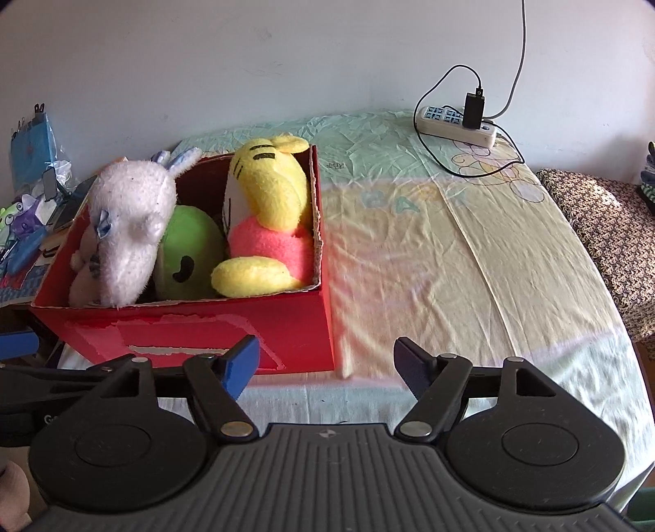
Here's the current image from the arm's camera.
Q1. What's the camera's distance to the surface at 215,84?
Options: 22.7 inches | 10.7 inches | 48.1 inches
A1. 22.7 inches

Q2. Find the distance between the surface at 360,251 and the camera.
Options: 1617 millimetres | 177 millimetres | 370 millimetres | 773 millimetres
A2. 370 millimetres

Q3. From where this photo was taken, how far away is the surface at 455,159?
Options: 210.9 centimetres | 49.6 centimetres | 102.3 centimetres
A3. 49.6 centimetres

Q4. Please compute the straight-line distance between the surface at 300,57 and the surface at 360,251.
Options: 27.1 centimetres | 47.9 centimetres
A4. 47.9 centimetres

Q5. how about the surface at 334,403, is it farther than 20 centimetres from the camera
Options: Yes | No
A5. Yes

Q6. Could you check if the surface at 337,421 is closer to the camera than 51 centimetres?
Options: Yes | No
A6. Yes

